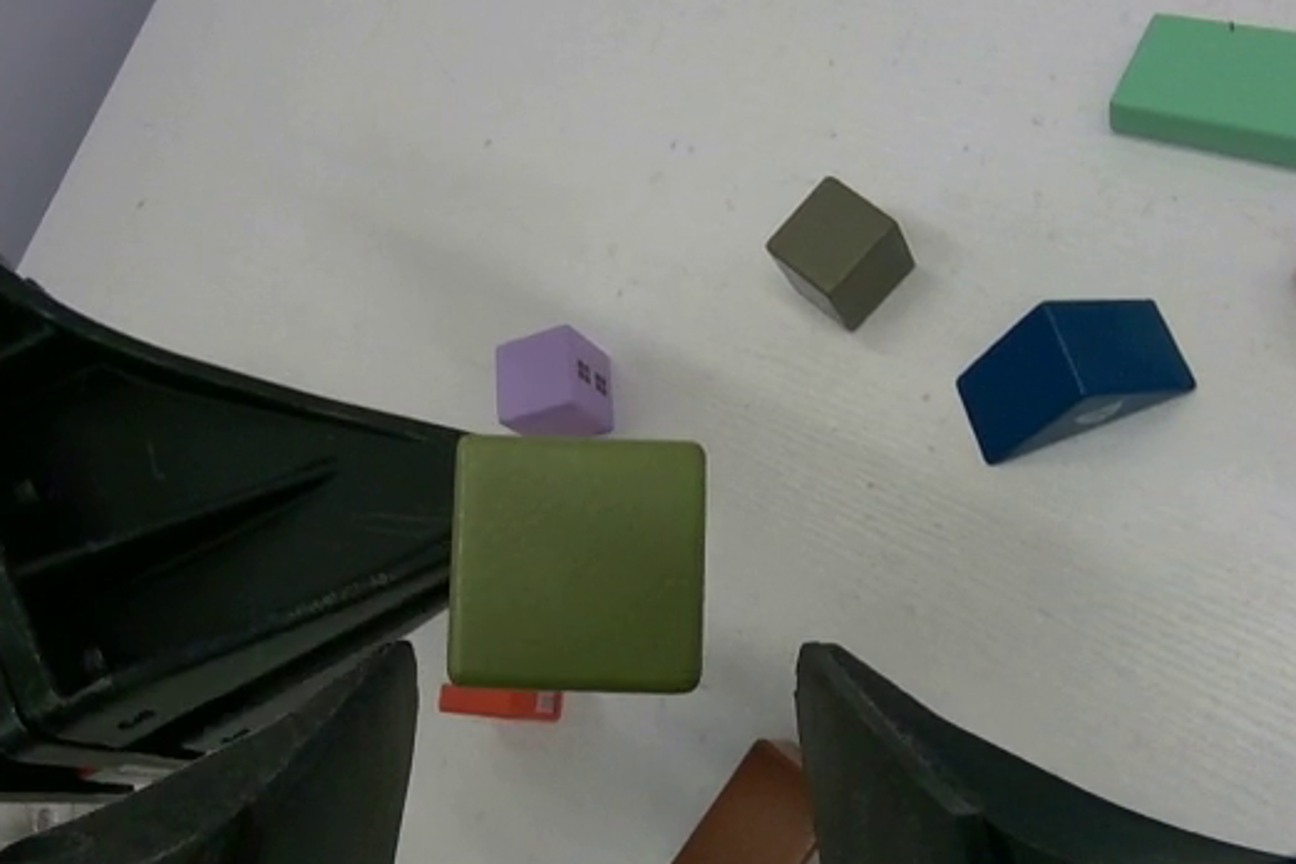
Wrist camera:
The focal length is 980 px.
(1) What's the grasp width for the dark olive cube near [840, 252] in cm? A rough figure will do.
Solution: 4 cm
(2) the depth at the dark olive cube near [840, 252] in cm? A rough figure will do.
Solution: 29 cm
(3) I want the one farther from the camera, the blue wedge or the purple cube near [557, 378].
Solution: The purple cube
